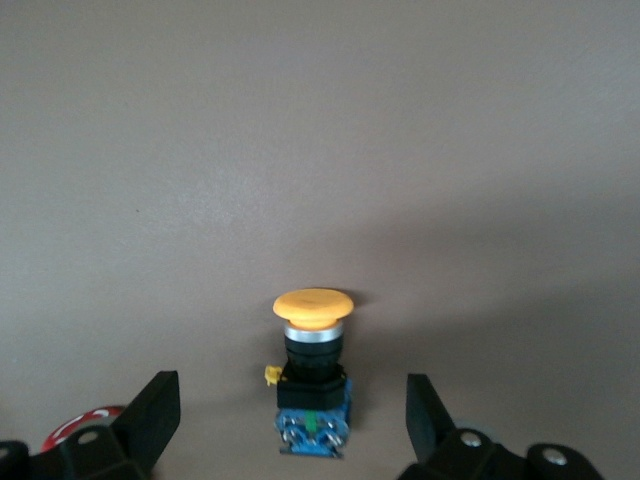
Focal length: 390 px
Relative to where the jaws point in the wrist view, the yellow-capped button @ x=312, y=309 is 0.025 meters up.
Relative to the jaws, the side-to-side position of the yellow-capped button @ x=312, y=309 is 0.006 meters right.
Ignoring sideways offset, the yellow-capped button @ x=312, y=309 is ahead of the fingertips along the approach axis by 0.024 meters.
